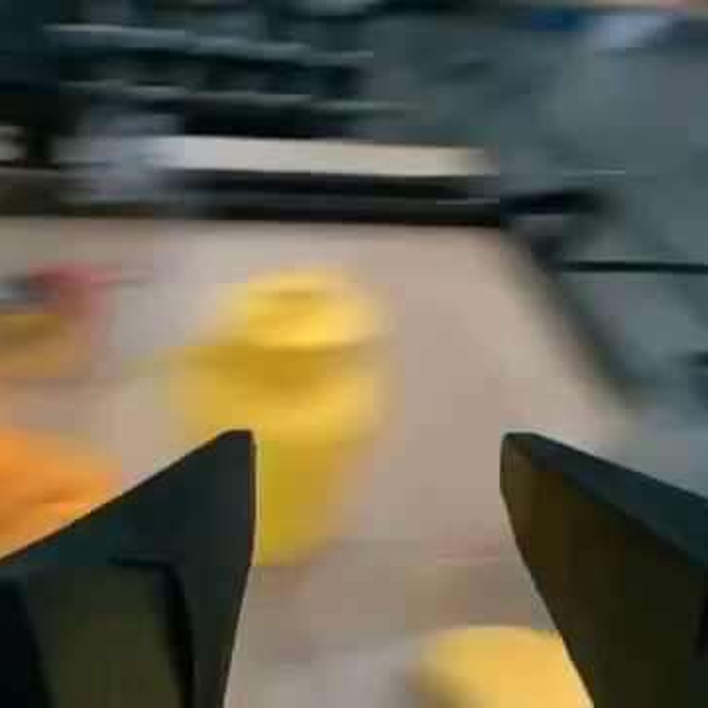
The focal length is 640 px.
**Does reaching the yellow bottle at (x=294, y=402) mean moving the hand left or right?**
Left

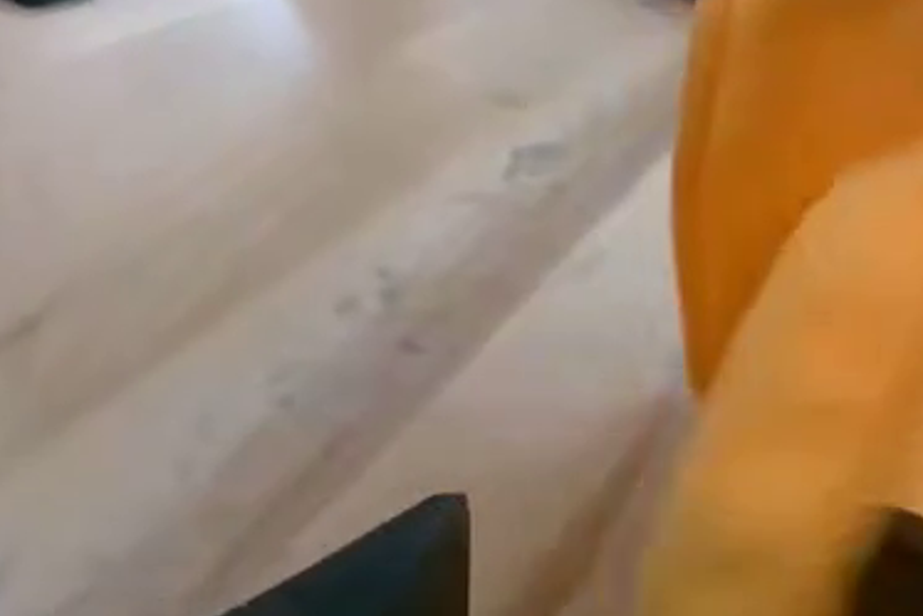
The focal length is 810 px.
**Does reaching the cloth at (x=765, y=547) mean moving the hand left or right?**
Right

